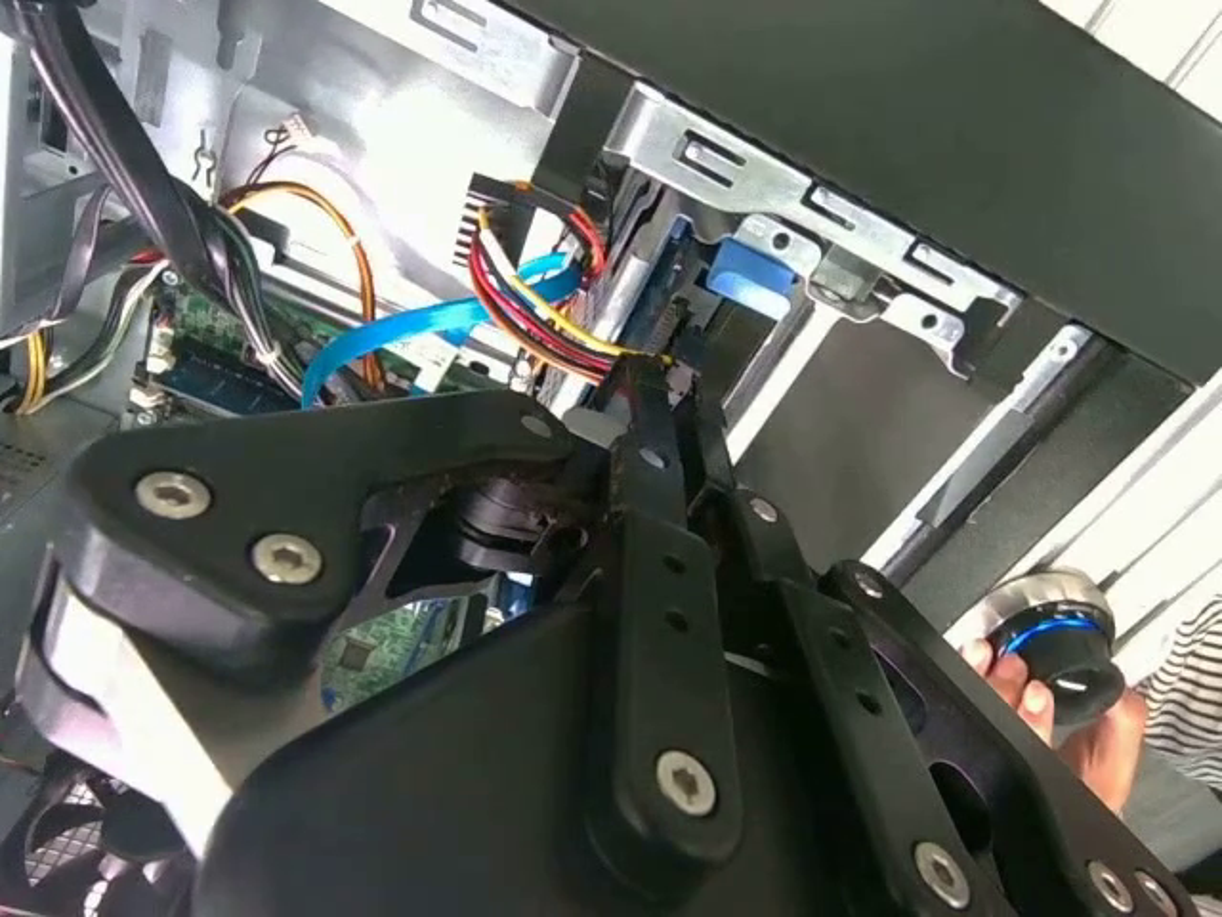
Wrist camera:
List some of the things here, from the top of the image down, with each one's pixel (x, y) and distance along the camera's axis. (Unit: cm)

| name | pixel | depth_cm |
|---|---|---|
| black cable bundle | [65, 60] | 15.3 |
| black cable bundle | [237, 266] | 22.6 |
| black cable bundle | [79, 266] | 22.2 |
| blue plastic latch | [760, 283] | 14.4 |
| blue flat SATA cable | [464, 314] | 20.7 |
| green circuit board | [195, 316] | 30.7 |
| black cable bundle | [98, 350] | 31.2 |
| green circuit board | [371, 658] | 41.4 |

